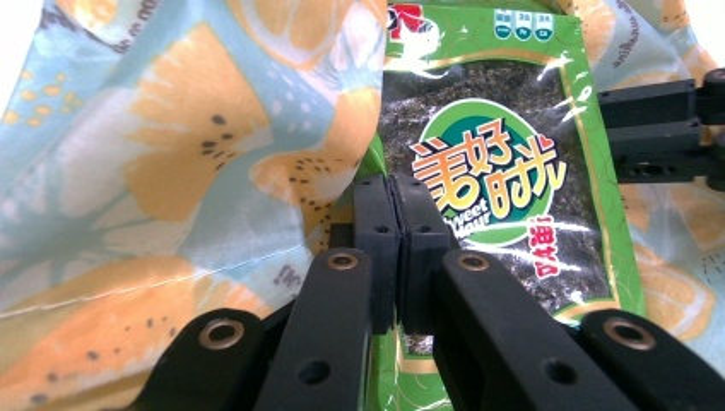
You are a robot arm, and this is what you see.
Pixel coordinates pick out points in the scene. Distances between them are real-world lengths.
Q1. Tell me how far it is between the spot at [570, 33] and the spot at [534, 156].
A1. Approximately 5.9 centimetres.

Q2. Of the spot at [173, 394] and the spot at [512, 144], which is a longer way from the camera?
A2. The spot at [512, 144] is more distant.

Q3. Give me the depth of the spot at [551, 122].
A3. It's 13.3 centimetres away.

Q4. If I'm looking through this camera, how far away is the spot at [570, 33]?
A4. 14.6 centimetres, roughly.

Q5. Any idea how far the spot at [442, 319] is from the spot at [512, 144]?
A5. My estimate is 7.7 centimetres.

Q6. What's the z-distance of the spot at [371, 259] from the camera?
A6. I'd say 8.0 centimetres.

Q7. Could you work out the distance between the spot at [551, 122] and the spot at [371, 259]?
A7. It comes to 9.4 centimetres.

